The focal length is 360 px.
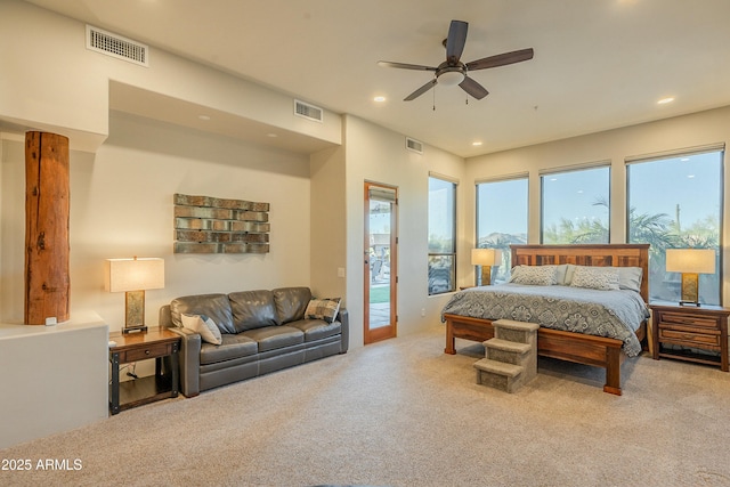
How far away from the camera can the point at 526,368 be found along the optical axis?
12.4ft

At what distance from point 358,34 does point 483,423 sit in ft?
11.3

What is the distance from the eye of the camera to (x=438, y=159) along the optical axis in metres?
6.73

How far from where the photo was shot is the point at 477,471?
7.64 feet

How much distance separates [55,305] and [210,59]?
2631 millimetres

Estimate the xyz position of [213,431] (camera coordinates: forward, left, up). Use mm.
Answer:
(2807, 1166, -1452)

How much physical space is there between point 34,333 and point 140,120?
94.5 inches

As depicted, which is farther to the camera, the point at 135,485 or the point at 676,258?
the point at 676,258

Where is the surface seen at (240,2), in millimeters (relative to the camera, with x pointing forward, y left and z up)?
(2777, 954, 1838)

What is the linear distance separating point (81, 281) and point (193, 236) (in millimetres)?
1147

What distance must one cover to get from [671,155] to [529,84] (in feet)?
9.07

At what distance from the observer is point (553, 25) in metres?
3.03

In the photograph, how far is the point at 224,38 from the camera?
3244mm

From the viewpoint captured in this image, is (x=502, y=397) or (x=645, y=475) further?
(x=502, y=397)

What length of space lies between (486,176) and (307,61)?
15.1ft

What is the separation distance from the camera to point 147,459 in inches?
96.3

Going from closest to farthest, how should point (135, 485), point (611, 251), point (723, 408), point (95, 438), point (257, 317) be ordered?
point (135, 485) < point (95, 438) < point (723, 408) < point (257, 317) < point (611, 251)

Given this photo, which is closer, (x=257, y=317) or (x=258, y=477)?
(x=258, y=477)

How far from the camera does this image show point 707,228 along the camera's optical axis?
4.89 metres

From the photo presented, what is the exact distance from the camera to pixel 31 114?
2.80 meters

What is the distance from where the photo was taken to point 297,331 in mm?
4324

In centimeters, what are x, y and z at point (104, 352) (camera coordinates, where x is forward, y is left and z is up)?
(298, 214, -90)

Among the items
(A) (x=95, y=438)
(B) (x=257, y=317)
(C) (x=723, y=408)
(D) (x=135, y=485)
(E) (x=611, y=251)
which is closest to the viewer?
(D) (x=135, y=485)
